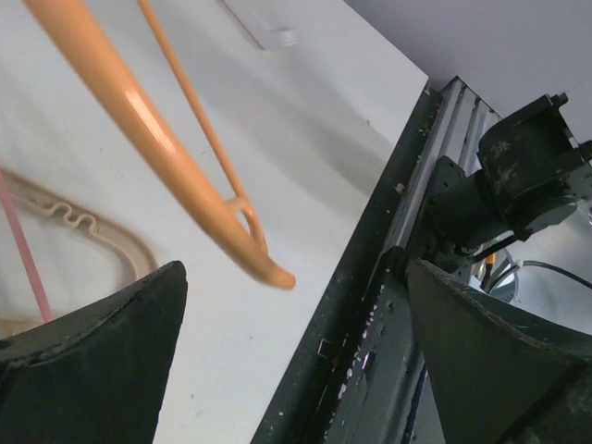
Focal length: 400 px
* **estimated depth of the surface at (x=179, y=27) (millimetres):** 366
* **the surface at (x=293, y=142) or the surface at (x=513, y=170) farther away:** surface at (x=293, y=142)
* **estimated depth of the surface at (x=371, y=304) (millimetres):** 321
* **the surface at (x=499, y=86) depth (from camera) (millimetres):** 591
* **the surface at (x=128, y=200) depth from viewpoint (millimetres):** 265
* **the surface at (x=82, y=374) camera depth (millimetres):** 79
